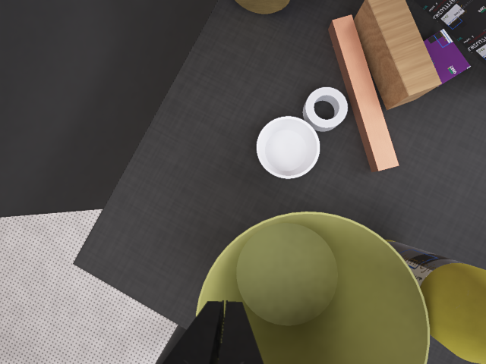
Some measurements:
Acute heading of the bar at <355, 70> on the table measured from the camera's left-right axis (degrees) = 75
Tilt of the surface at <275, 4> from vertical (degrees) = 0
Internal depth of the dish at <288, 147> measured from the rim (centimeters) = 2.2
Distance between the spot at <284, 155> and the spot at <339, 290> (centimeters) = 18.3
